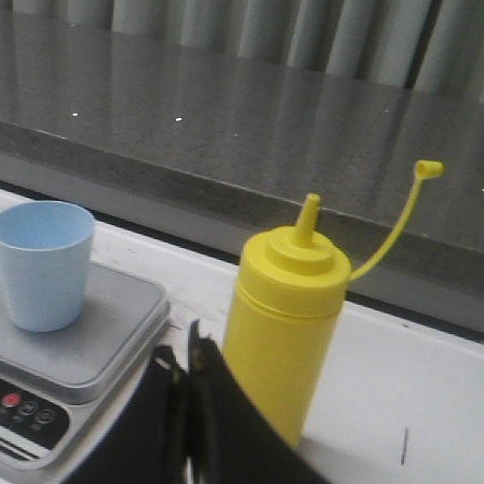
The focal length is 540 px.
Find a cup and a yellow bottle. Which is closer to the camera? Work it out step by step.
Cup: pixel (42, 238), depth ≈ 42.1 cm
Yellow bottle: pixel (294, 276), depth ≈ 28.7 cm
Compare the depths: 28.7 < 42.1
Closer: yellow bottle
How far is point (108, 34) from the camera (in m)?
1.19
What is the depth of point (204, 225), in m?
0.60
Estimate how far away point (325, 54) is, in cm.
109.0
